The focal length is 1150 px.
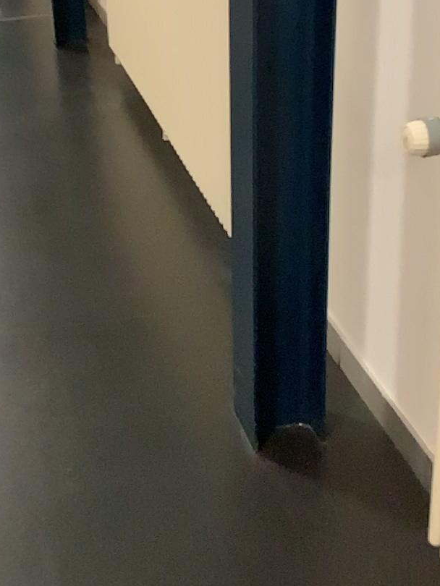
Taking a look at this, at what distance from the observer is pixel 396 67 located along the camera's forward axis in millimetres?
2156

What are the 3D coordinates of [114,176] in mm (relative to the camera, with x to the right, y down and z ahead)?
(-344, -384, 3749)

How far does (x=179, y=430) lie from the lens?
8.12 feet

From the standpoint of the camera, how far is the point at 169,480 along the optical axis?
2.34 metres

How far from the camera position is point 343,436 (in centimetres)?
245

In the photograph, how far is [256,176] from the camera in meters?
2.21

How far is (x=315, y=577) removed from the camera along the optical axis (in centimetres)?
209

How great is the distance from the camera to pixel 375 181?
2324 millimetres

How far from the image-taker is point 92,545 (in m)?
2.16

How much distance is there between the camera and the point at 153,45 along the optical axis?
12.4ft
